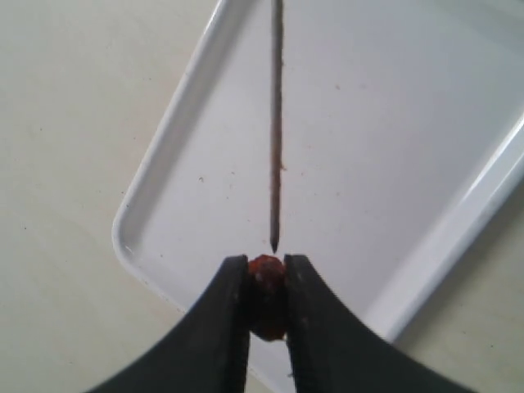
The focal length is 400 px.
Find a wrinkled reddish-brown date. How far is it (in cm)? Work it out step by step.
Location: (266, 311)
Edge pixels: (267, 255), (267, 340)
Size in the image = 340 − 255 = 85 px
Actual size ≈ 2.3 cm
Distance = focal length × actual size ÷ size in the image = 400 × 2.3 ÷ 85 = 10.8 cm
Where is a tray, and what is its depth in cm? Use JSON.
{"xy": [404, 89], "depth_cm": 22.2}
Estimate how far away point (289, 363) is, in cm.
26.1
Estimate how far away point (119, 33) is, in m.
0.28
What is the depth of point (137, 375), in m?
0.06
